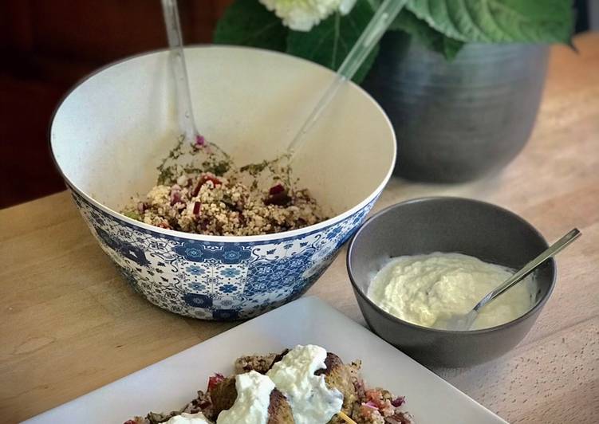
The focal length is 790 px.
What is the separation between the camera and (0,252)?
34.9 inches

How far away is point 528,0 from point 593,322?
375mm

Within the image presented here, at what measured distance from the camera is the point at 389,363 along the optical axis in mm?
733

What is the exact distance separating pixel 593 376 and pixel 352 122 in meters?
0.38

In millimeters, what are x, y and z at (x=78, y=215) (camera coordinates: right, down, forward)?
(-264, 4, 951)

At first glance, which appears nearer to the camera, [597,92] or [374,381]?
[374,381]

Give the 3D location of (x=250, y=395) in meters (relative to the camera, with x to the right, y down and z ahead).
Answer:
(-0.04, 0.15, 0.63)

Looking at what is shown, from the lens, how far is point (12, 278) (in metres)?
0.85

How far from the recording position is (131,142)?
3.09ft

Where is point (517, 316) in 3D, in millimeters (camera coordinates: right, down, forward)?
(208, 100, 761)

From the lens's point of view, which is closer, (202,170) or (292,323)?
(292,323)

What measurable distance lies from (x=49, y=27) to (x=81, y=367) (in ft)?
3.96

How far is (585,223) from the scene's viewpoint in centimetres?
98

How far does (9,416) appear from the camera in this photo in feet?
2.31

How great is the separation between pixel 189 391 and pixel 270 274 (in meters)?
0.13

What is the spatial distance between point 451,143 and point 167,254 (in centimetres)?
44

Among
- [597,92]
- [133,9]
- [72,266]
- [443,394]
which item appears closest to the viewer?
[443,394]

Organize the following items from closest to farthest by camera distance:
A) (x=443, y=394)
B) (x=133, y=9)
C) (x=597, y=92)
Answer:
(x=443, y=394), (x=597, y=92), (x=133, y=9)

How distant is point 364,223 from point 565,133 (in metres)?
0.49

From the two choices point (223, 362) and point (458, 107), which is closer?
point (223, 362)

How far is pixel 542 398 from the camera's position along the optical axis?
2.46 ft

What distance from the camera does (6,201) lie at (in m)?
1.69

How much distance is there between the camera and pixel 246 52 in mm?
964
